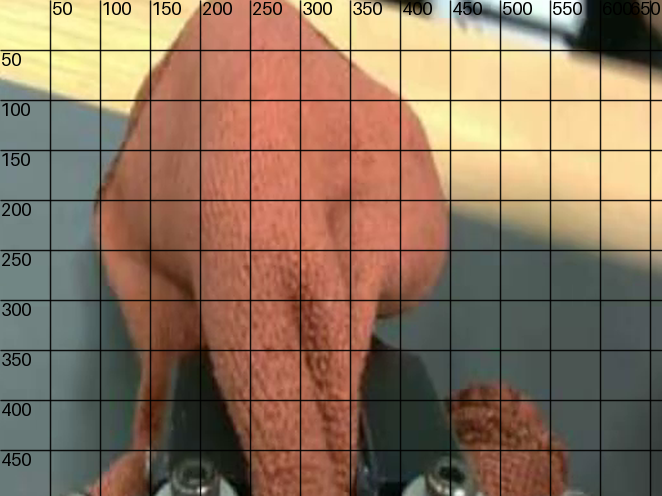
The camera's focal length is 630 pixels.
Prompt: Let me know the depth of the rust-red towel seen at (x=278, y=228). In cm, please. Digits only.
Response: 10.9

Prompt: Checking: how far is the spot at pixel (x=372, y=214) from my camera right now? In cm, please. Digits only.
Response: 13.7

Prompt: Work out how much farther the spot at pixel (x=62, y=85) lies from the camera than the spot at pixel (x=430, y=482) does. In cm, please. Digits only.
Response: 24.1

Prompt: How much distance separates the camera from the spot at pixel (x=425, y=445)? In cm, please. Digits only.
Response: 10.3

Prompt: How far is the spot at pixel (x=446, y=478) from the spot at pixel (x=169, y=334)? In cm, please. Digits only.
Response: 6.9

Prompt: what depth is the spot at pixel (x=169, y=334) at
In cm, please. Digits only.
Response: 13.7

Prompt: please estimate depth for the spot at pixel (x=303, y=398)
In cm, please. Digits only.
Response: 9.9

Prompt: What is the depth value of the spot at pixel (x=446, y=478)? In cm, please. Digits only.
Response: 9.4

